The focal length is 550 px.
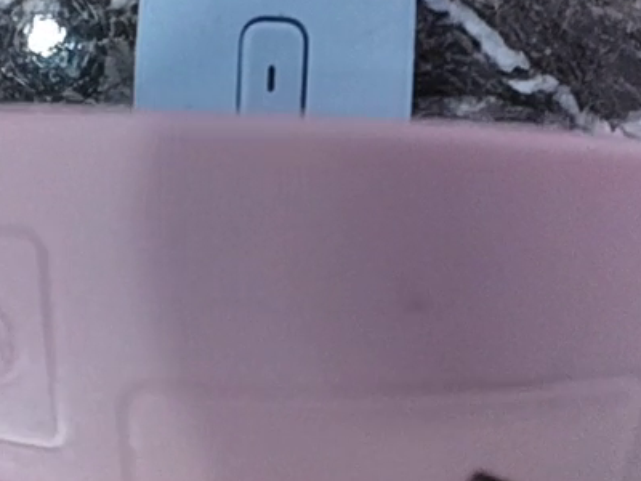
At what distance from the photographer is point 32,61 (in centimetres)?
10.2

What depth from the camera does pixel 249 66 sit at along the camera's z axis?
78 millimetres

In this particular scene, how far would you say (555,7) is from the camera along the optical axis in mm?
107

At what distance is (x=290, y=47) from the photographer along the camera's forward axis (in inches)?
3.10

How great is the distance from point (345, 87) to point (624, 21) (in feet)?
0.255

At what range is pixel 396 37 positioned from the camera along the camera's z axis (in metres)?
0.081

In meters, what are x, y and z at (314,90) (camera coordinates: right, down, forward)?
(-0.001, -0.023, 0.081)

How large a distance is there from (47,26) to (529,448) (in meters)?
0.115

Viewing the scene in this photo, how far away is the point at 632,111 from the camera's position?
0.113 metres

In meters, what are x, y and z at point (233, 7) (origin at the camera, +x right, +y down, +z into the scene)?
(-0.013, -0.035, 0.077)

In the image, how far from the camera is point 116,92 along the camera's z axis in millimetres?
105

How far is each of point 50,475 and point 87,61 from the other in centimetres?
9.6

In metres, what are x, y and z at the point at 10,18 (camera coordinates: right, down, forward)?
(-0.067, -0.047, 0.099)

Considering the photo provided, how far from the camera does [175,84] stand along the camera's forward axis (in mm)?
78

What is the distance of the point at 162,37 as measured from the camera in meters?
0.077
